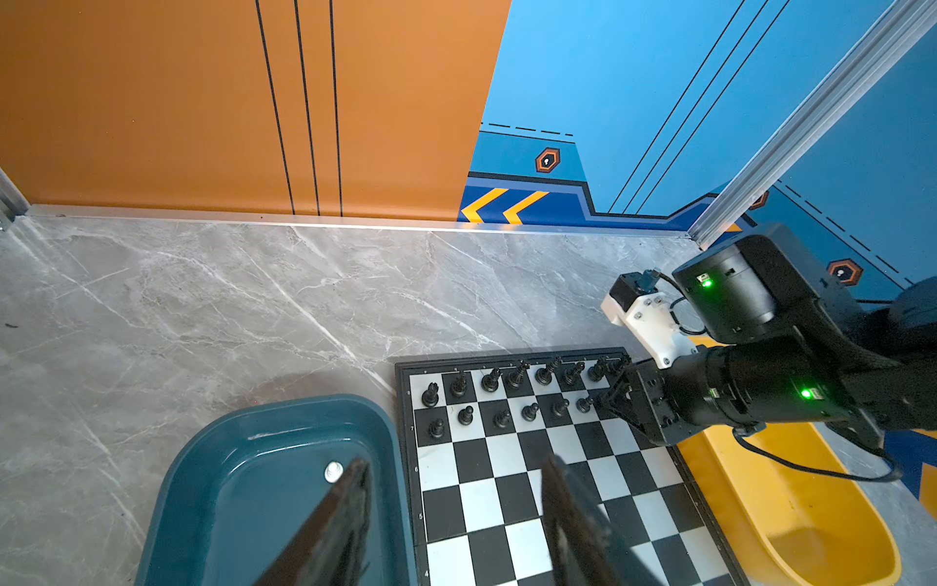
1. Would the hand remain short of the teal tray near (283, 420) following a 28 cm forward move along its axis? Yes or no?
No.
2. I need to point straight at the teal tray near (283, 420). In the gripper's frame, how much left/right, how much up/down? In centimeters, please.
Left 14.9 cm, then down 13.8 cm.
